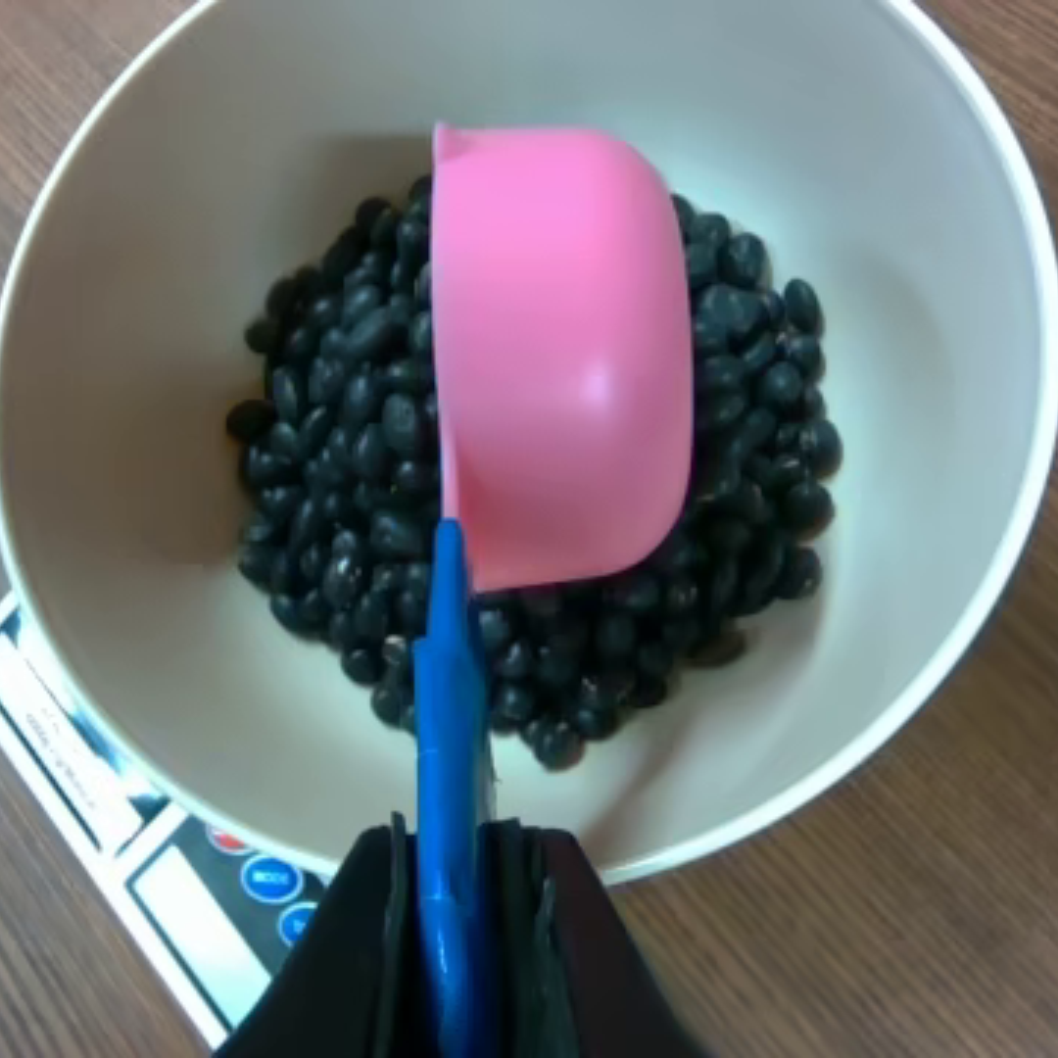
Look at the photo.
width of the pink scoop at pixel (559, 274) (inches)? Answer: Best guess: 1.4 in.
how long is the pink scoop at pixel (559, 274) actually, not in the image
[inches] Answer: Approximately 2.6 in.
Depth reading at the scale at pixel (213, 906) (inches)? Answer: The depth is 8.7 in.
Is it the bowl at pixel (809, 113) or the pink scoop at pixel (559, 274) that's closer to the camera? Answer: The closer one is the pink scoop.
